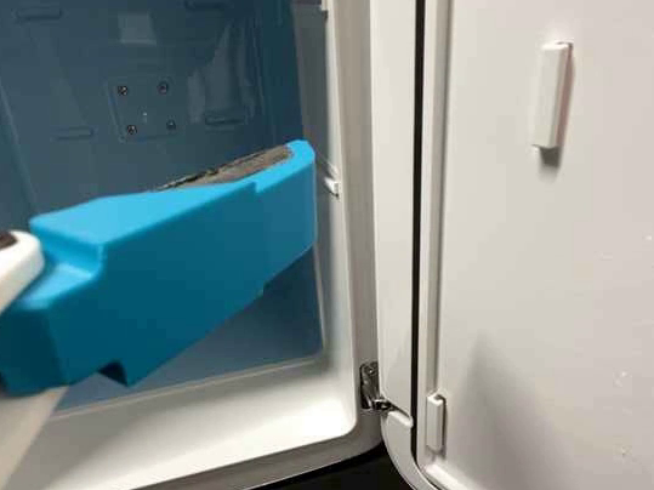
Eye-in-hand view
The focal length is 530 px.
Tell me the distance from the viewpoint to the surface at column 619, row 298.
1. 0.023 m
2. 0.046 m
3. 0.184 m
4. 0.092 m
3.
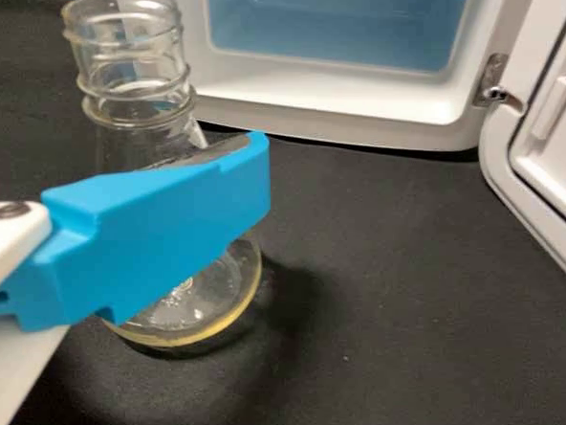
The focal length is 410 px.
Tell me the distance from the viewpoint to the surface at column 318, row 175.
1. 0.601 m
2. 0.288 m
2.
